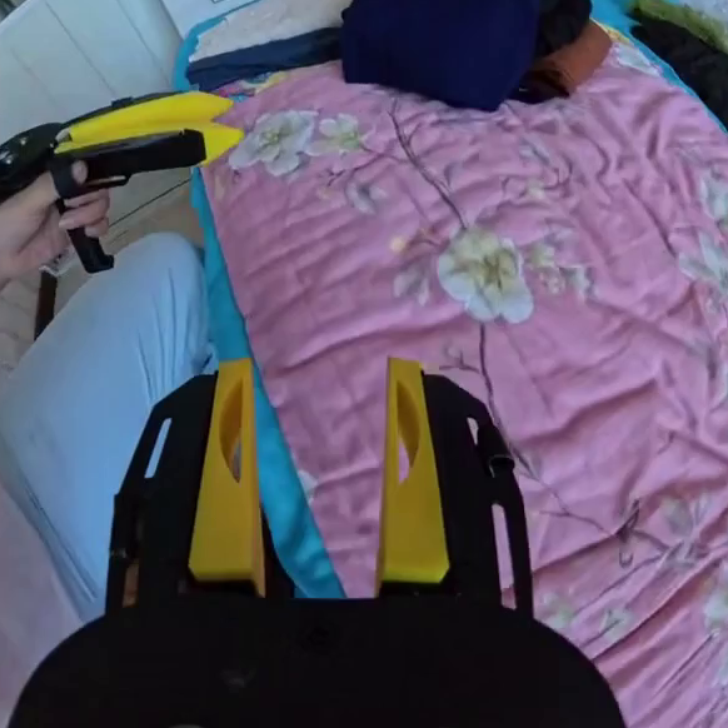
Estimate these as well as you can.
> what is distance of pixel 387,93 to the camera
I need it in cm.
38.7 centimeters
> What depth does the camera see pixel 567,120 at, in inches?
13.9 inches
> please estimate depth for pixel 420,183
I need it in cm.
33.7 centimeters
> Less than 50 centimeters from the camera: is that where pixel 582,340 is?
yes
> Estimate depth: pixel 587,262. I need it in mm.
296 millimeters
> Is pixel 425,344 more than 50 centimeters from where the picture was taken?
no
